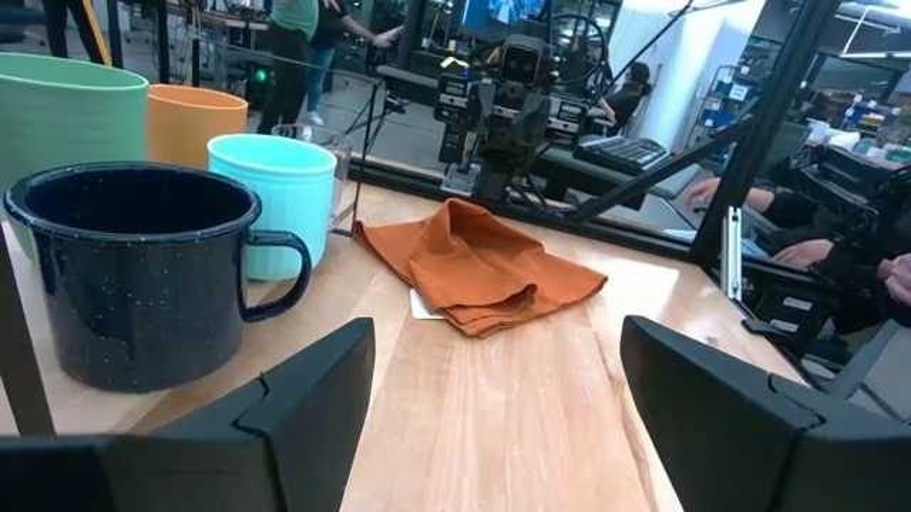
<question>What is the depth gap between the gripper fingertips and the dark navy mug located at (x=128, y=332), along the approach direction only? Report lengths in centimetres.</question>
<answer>Approx. 8.7 cm.</answer>
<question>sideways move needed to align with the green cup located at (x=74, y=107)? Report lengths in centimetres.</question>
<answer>From here, 21.6 cm to the left.</answer>
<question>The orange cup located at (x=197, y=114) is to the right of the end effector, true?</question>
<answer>no</answer>
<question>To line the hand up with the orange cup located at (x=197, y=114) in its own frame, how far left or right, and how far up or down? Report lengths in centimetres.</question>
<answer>The sideways and vertical offset from the gripper's axis to the orange cup located at (x=197, y=114) is 21.2 cm to the left and 4.1 cm up.</answer>
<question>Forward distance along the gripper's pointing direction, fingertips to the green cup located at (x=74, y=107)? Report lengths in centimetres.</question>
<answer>Approx. 16.0 cm.</answer>
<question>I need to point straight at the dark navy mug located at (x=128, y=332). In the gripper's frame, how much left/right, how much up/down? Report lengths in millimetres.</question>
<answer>It's 161 mm to the left and 47 mm down.</answer>
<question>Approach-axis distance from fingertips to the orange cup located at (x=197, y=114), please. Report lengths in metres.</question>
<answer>Around 0.271 m forward.</answer>
